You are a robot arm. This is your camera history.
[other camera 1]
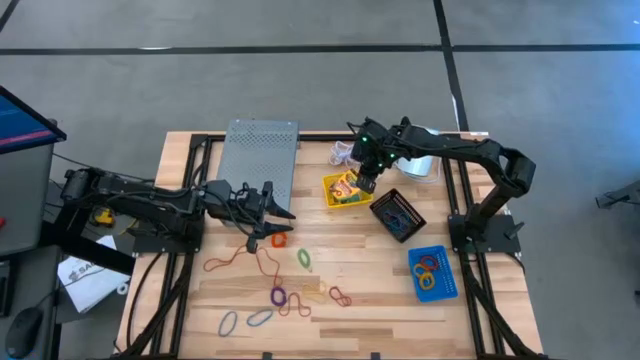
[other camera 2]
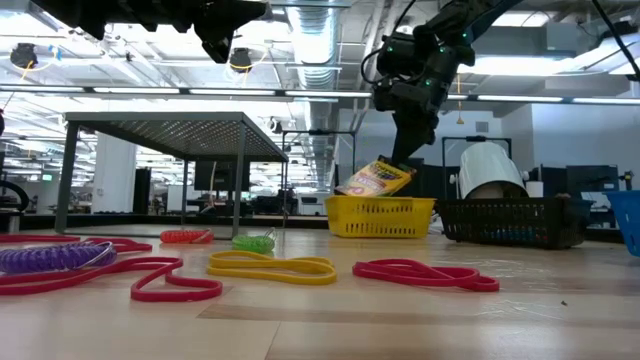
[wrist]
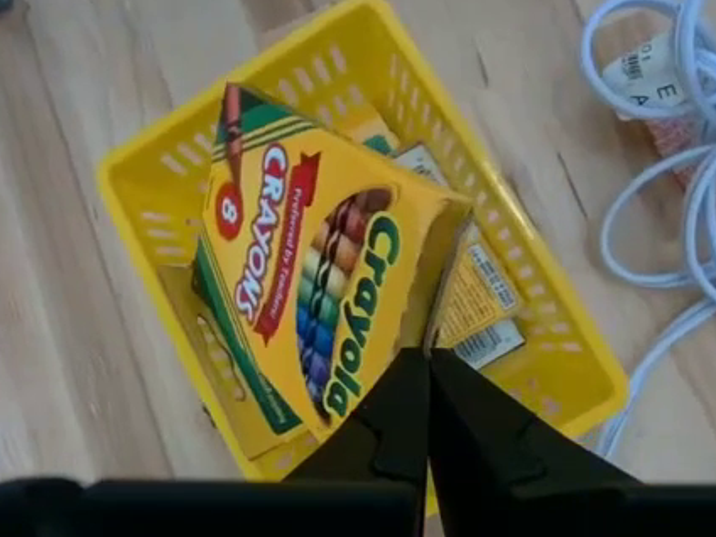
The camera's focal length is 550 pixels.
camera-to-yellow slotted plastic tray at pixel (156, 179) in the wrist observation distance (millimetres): 199
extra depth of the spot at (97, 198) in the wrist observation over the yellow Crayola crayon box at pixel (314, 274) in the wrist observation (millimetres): 118
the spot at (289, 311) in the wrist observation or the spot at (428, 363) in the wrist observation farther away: spot at (289, 311) in the wrist observation
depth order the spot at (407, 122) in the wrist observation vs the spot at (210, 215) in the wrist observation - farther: spot at (407, 122) in the wrist observation
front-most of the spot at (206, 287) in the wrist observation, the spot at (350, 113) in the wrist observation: spot at (206, 287) in the wrist observation
